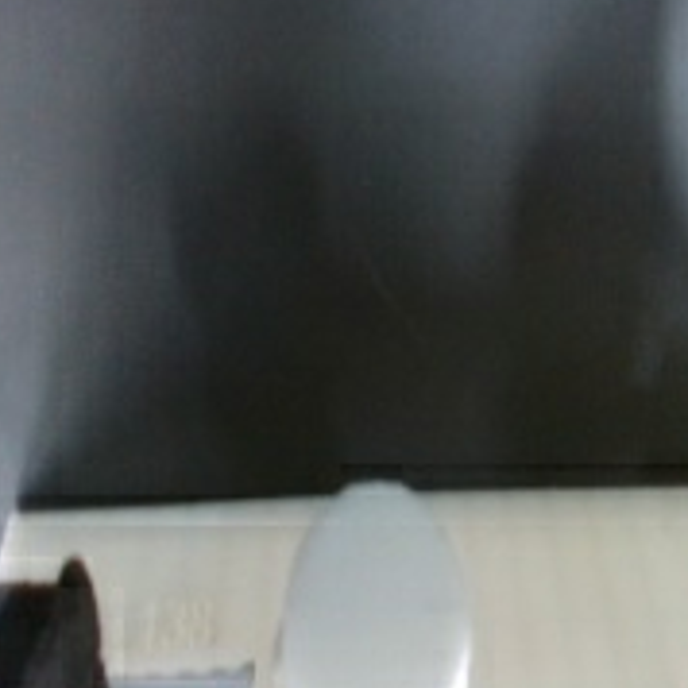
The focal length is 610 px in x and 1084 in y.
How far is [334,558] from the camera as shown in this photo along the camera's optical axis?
6.9 cm

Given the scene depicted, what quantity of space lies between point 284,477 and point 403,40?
0.049 meters

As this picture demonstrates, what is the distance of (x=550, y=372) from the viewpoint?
0.309ft

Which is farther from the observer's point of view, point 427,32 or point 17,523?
point 17,523

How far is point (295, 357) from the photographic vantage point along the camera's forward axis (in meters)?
0.093

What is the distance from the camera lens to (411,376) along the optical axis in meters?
0.095

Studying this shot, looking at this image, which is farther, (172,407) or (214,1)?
(172,407)

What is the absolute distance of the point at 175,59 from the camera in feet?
0.244

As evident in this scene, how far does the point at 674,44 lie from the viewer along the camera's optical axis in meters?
0.072

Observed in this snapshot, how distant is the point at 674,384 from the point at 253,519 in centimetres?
7.0

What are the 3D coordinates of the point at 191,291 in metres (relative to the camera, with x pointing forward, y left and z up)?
(0.089, 0.022, 0.004)

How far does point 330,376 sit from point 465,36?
0.037m

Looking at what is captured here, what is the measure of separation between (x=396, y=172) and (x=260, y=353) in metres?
0.027

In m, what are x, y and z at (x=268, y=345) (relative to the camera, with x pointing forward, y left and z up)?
(0.092, 0.011, 0.000)

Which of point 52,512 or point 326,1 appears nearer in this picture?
point 326,1

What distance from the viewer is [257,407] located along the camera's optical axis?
0.320ft

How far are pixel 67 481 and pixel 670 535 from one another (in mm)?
100

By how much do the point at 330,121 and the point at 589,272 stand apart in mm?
40

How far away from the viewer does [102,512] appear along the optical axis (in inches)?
4.19

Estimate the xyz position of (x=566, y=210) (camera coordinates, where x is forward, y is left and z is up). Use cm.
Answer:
(8.2, -3.1, 1.0)

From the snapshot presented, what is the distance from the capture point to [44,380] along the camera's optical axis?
3.77 inches
